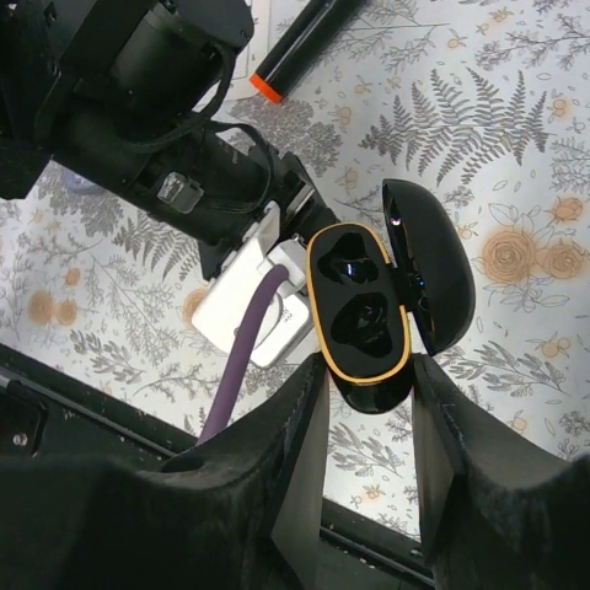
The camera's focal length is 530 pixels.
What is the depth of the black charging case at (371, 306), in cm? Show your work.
Physical size ≈ 4.3 cm
Opposite edges: (320, 347), (459, 239)
Apparent size = √((459 − 320)² + (347 − 239)²) = 176 px
Distance = focal length × physical size / apparent size = 530 × 4.3 / 176 = 12.9 cm
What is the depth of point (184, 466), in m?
0.072
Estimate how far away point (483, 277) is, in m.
0.420
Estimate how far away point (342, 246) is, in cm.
15.2
